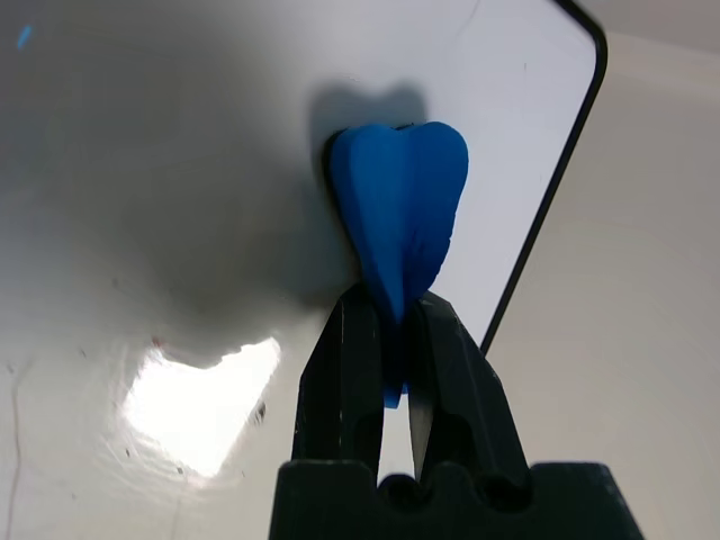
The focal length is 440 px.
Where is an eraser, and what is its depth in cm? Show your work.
Position in the image: (399, 203)
Endpoints: (396, 129), (403, 315)
Apparent size = √((403 − 396)² + (315 − 129)²) = 186 px
Actual size ≈ 4.4 cm
Depth = focal length × actual size ÷ apparent size = 440 × 4.4 ÷ 186 = 10.4 cm
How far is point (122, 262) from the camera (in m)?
0.094
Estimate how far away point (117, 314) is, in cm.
9.7
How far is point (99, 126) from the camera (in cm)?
8.2
